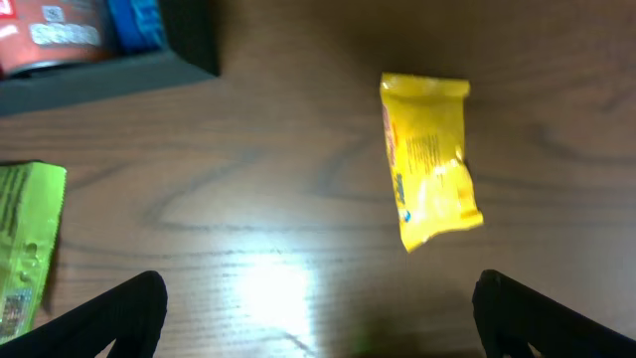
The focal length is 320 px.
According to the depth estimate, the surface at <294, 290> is 265 millimeters from the camera.
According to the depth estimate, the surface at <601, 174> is 249 millimeters from the camera.
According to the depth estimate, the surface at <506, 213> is 254 millimeters from the camera.
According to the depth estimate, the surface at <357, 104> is 245 millimeters from the camera.
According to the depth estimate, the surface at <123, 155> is 251 millimeters from the camera.
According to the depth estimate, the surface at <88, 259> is 263 millimeters from the camera.
